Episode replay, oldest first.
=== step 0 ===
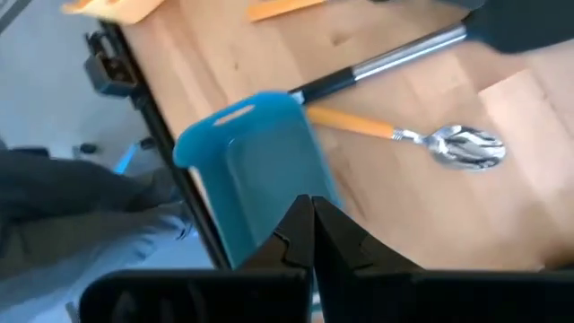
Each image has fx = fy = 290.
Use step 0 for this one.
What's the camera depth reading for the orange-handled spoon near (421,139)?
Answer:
Around 29.6 cm.
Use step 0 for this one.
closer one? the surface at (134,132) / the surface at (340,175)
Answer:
Going with the surface at (340,175).
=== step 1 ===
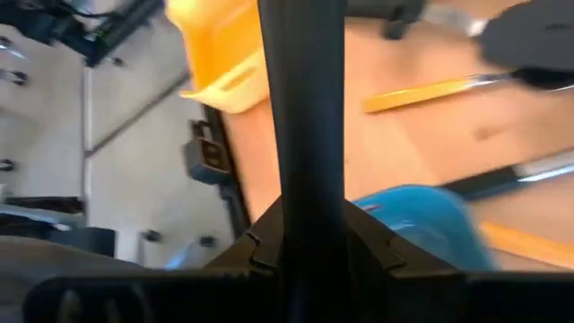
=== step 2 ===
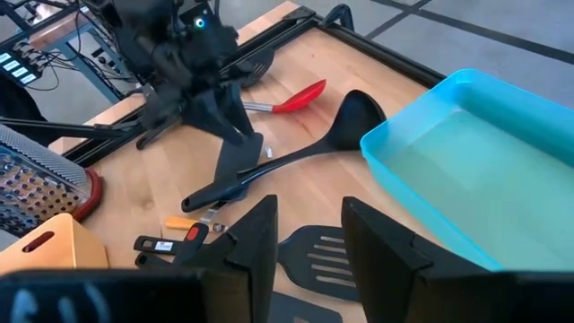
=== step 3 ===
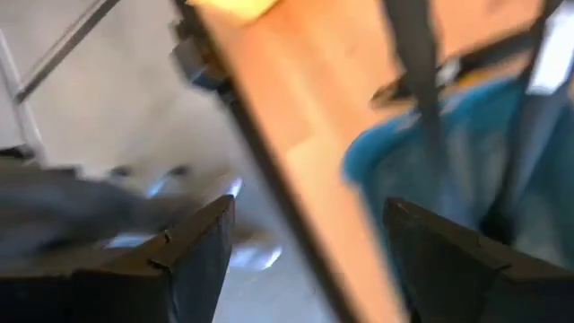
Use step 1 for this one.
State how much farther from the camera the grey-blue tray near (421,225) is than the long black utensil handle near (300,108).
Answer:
The grey-blue tray near (421,225) is farther by 17.1 cm.
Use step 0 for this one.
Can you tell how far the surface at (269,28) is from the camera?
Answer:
Its depth is about 33.8 cm.
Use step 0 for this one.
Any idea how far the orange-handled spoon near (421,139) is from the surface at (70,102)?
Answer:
Roughly 183.1 cm in a straight line.
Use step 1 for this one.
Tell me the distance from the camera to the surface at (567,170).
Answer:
Close to 20.6 cm.
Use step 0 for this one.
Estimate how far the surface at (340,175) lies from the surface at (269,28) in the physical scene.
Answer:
Just about 18.9 cm.
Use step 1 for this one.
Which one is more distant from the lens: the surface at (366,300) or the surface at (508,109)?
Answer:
The surface at (508,109), by depth.
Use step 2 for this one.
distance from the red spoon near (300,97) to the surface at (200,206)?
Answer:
I get 24.8 cm.
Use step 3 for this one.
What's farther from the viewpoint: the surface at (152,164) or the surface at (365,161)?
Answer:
The surface at (152,164) is more distant.
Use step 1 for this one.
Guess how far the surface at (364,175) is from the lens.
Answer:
28.7 cm, roughly.
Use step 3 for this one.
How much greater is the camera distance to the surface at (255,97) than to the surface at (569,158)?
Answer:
Looks like 11.3 cm.
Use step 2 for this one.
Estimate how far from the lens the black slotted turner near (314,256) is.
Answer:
I'd say 33.8 cm.
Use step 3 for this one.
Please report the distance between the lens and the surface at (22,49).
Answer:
It's roughly 191.8 cm from the lens.
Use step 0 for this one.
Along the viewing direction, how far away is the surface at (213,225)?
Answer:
Somewhere near 38.1 cm.
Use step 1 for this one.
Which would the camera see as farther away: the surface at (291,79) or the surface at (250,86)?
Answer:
The surface at (250,86), it's more distant.
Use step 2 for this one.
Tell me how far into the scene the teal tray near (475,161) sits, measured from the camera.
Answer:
It's about 36.6 cm away.
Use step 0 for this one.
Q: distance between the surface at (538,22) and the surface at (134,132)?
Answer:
They're about 152.4 cm apart.
